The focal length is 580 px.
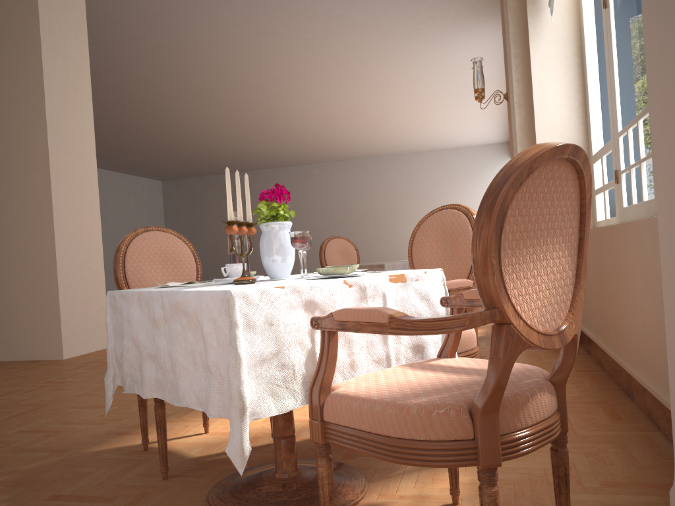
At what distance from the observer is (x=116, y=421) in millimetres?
2895

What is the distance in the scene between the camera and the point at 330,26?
27.0 feet

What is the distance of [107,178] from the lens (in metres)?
18.3

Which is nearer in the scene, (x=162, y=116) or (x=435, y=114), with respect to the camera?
(x=162, y=116)

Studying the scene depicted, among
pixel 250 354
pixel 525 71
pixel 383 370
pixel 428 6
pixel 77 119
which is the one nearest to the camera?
pixel 250 354

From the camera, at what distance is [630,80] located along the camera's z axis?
2.92m

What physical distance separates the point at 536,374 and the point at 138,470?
154cm

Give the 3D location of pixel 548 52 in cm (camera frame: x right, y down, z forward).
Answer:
(151, -149, 420)

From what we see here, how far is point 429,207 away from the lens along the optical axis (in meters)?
18.9

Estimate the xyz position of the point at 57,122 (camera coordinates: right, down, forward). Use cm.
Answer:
(-257, -126, 536)

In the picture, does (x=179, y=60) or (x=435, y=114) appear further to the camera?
(x=435, y=114)

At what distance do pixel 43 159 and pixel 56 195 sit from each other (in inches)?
13.3

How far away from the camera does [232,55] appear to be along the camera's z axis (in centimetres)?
908

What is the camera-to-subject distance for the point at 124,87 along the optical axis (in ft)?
33.7

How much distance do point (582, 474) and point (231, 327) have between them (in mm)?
1250

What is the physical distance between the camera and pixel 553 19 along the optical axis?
4187mm

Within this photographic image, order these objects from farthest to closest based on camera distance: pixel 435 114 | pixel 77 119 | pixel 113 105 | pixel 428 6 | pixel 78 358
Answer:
pixel 435 114 > pixel 113 105 > pixel 428 6 > pixel 77 119 > pixel 78 358

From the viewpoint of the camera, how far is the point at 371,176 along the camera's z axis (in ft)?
63.5

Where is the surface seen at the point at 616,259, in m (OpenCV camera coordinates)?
(1.32, 0.00, 2.77)

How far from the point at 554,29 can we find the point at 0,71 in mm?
4771

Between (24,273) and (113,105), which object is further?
(113,105)

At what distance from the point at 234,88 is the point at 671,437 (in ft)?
32.9

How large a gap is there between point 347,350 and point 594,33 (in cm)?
319
